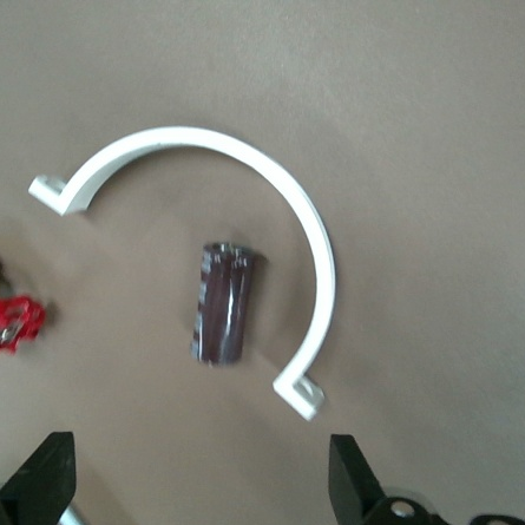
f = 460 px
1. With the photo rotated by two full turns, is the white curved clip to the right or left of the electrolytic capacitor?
right
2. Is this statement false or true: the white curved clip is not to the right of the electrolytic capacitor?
false
